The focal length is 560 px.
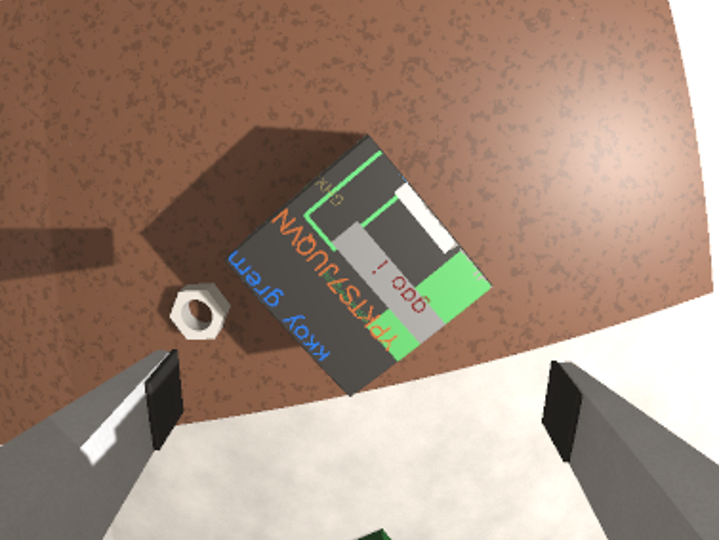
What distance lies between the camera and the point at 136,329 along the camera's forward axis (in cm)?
36.2

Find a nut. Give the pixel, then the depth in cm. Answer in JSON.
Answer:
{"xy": [189, 321], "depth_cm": 35.0}

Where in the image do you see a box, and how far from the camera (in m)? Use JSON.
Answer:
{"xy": [357, 268], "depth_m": 0.262}

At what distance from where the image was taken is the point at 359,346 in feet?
0.892

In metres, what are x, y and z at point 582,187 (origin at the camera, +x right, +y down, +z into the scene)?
(0.143, -0.051, 0.337)

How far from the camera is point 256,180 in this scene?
0.337 meters

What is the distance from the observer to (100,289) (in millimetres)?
355

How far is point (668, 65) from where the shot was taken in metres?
0.316

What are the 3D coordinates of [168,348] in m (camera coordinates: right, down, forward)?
(-0.129, 0.055, 0.365)

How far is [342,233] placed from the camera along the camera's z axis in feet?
0.847

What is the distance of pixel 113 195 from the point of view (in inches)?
13.37

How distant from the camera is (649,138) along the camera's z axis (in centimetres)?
32.8
